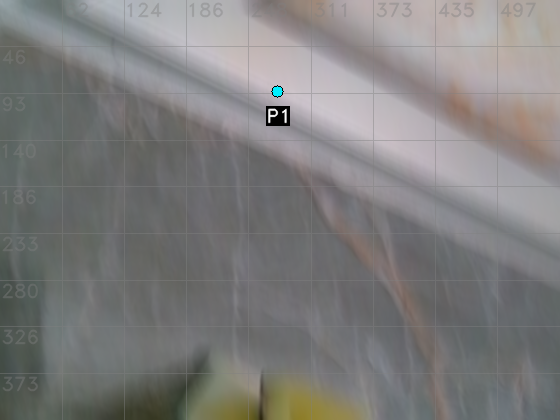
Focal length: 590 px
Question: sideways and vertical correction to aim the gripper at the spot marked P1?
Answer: right 3 mm / up 35 mm

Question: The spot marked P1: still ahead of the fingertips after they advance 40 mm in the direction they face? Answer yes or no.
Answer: yes

